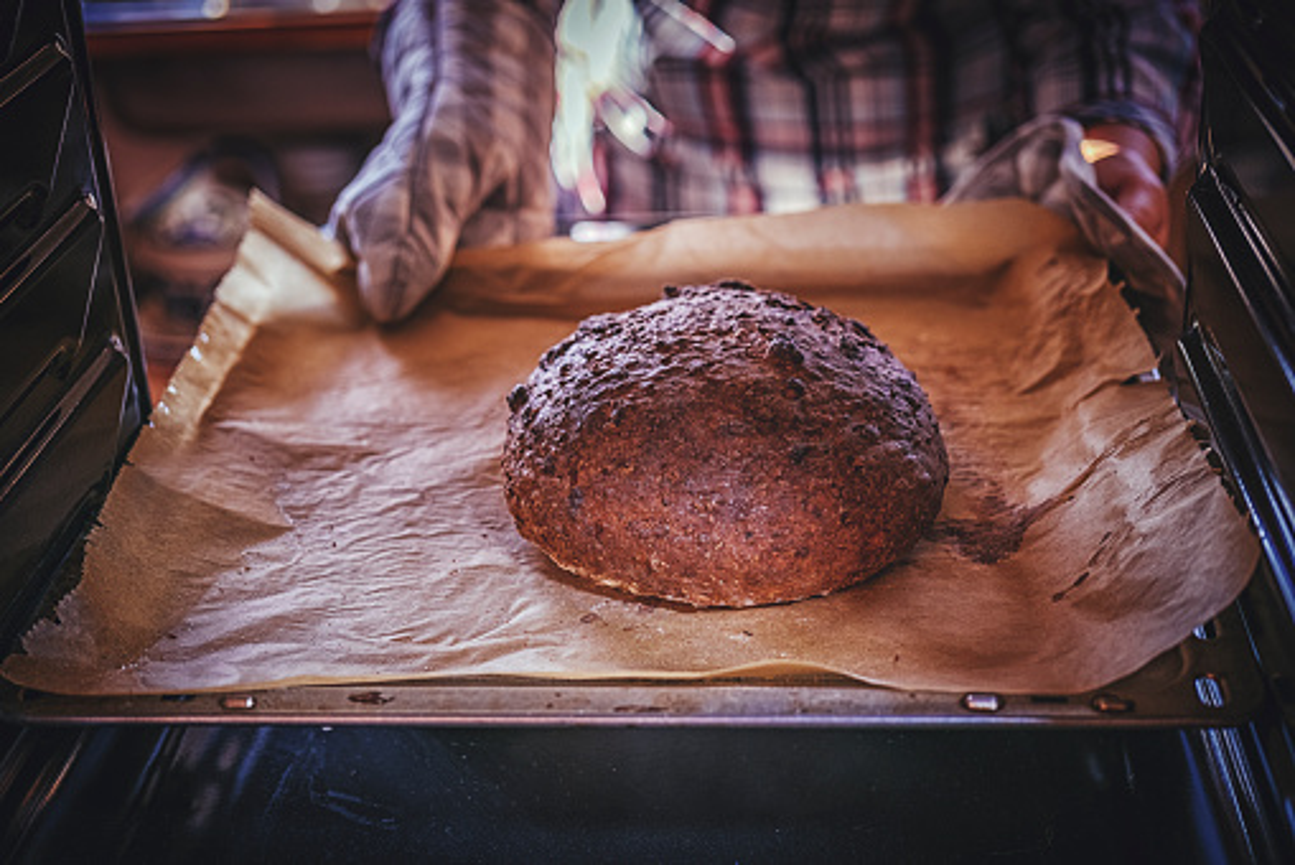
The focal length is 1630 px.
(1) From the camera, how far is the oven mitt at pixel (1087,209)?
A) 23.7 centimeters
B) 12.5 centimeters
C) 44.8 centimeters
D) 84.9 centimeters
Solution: D)
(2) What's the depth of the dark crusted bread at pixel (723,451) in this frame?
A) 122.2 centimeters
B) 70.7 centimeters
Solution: B)
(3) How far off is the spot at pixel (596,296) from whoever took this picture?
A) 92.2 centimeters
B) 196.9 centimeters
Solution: A)
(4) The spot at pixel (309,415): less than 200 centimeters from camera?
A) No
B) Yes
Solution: B)
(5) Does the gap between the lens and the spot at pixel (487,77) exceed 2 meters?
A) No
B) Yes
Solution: A)
